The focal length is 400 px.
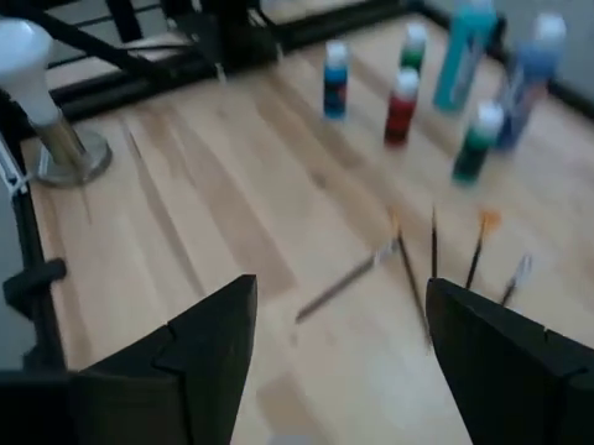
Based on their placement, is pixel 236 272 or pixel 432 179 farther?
pixel 432 179

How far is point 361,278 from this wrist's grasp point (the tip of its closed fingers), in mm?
328

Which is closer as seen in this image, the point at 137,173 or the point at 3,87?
the point at 3,87

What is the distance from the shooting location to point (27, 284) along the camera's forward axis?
0.427 m

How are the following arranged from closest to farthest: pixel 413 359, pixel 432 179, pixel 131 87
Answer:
pixel 413 359
pixel 432 179
pixel 131 87

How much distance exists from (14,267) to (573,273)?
2.053 ft

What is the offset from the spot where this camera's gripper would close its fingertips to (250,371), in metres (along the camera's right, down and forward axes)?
(-0.056, 0.119, 0.265)

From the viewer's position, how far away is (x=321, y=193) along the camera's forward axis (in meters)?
0.504

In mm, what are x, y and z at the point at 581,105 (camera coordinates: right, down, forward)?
(416, -171, 576)

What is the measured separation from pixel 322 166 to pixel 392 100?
0.121m

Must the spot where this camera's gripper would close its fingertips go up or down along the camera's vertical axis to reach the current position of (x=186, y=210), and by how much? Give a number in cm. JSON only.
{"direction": "up", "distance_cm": 3.3}

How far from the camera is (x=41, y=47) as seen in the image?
0.430m

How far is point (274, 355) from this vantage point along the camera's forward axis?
0.382 metres

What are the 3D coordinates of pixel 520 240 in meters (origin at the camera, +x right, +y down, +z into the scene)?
(0.254, 0.020, 0.450)

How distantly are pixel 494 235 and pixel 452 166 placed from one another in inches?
4.50

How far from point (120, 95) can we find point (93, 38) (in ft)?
0.303

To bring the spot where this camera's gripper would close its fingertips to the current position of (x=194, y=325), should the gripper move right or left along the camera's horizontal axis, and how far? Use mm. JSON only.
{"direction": "left", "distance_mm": 32}

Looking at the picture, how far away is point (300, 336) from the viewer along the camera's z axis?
0.392 meters

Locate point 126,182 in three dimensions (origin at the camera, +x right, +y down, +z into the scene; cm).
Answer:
(-22.0, -5.2, 52.7)

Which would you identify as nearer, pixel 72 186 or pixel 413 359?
pixel 413 359

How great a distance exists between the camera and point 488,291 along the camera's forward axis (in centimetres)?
41.4

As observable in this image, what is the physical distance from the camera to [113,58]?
0.571m

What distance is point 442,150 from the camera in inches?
21.36

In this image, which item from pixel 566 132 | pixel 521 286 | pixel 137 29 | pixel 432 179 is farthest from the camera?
pixel 137 29

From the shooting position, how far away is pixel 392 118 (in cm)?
51.5

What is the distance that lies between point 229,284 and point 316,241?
0.365 metres

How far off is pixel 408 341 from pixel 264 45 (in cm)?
52.3
